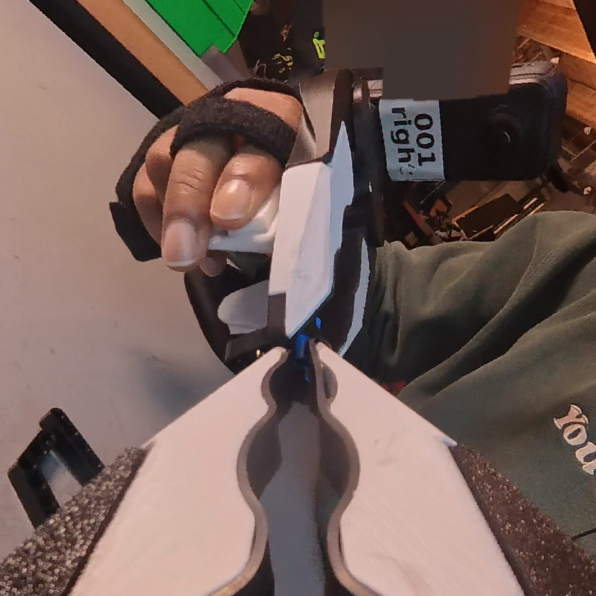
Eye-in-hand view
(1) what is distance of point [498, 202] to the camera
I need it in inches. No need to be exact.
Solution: 172 in
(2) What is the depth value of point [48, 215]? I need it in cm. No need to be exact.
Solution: 32 cm
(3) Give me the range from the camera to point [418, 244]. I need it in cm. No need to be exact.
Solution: 387 cm
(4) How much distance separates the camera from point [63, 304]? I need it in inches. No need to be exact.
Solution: 11 in
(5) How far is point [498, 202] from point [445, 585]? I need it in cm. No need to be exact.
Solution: 468 cm
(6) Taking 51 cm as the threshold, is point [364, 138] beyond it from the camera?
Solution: no
